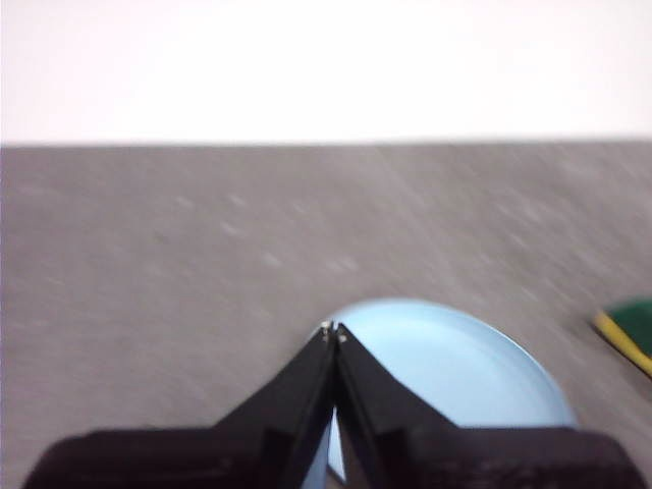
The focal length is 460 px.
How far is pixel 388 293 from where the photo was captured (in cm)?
47.8

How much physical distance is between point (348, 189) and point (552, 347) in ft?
1.132

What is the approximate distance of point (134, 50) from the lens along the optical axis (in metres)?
0.649

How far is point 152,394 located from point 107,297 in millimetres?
126

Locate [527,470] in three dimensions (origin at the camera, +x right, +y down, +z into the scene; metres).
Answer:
(0.022, 0.025, 0.052)

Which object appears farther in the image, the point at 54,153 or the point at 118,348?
the point at 54,153

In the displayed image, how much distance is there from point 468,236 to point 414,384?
0.884 feet

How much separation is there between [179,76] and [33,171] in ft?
0.782

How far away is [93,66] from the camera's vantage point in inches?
25.43

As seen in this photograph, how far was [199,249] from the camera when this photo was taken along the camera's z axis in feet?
1.674

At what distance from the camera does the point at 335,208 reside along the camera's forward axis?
61.9 centimetres

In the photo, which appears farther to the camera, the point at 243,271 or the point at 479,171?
the point at 479,171

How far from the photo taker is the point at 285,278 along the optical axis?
482mm

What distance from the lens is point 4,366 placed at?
35.3cm

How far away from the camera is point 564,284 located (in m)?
0.525

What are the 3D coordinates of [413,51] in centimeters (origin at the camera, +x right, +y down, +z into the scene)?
(12.8, -31.5, 75.3)

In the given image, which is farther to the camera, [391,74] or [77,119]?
[391,74]
